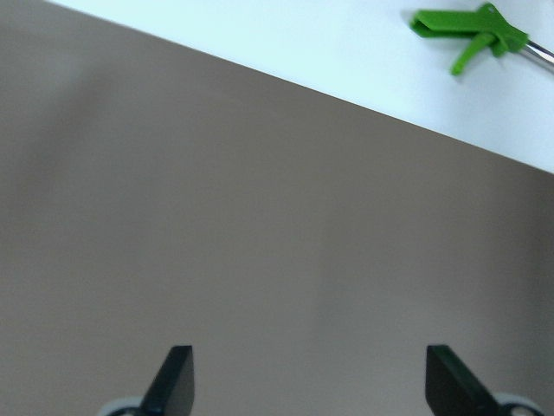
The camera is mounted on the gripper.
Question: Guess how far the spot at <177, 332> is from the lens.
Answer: 0.263 m

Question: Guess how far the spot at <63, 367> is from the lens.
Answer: 0.242 m

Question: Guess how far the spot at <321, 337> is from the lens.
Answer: 0.279 m

